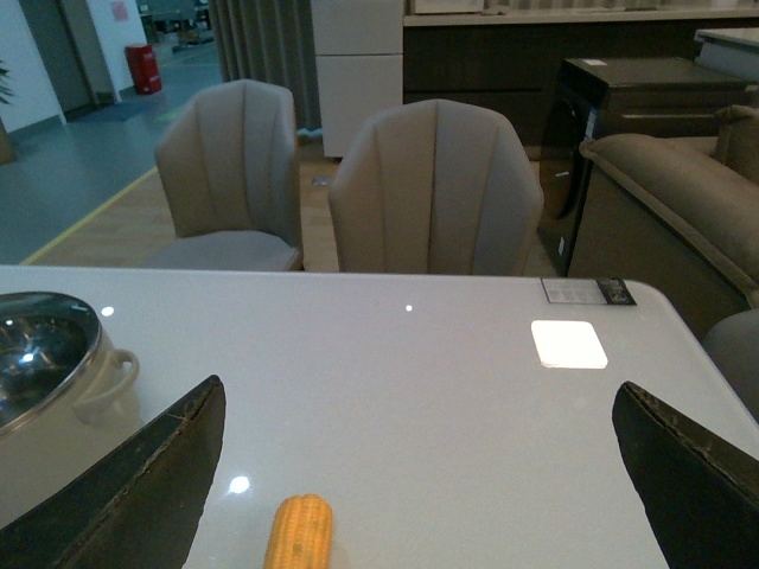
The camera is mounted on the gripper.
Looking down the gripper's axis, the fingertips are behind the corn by 6.2 inches.
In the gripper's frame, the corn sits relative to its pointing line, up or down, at 11.4 inches down.
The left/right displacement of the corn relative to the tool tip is 2.8 inches to the left.
